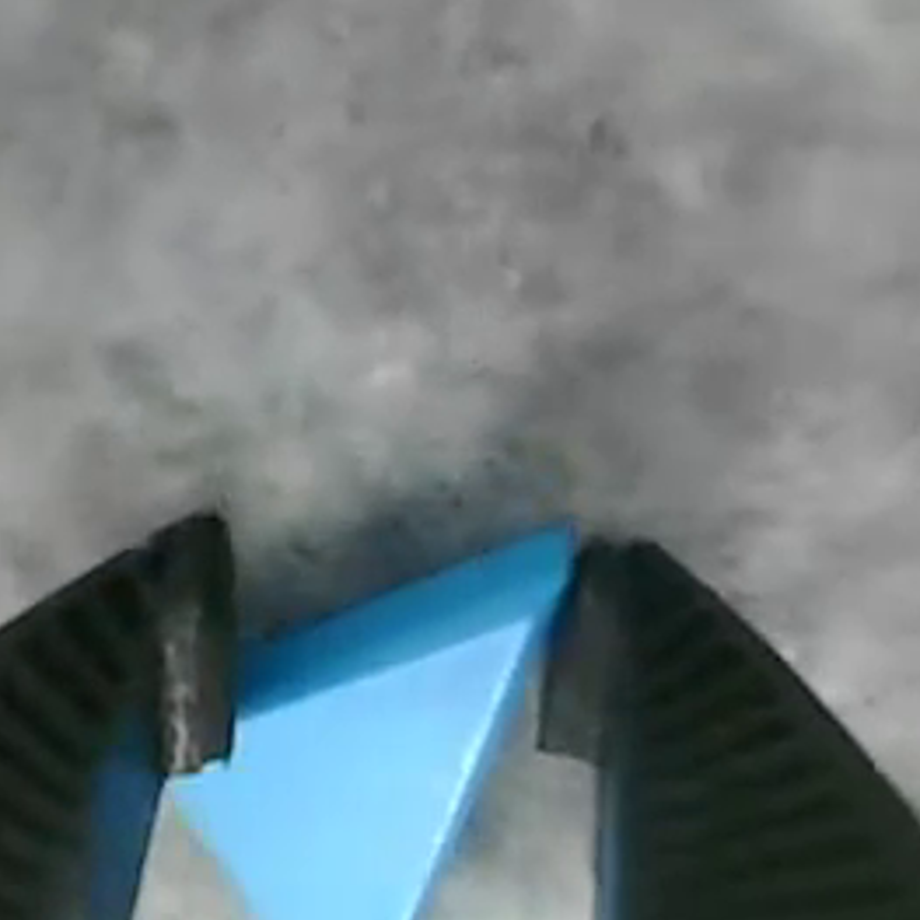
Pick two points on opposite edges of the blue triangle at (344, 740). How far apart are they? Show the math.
Real span ≈ 1.8 cm
Edge pixels: (244, 693), (475, 802)
Apparent span = √((475 − 244)² + (802 − 693)²) = 255 px
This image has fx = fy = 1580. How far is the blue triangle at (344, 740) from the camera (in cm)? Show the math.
Depth = focal length × real span / apparent span = 1580 × 1.8 / 255 = 11.2 cm
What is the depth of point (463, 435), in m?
0.113
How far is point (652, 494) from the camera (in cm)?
11.4
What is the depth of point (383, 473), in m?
0.115
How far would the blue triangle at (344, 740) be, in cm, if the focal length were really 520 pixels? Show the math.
Depth = focal length × real span / apparent span = 520 × 1.8 / 255 = 3.7 cm
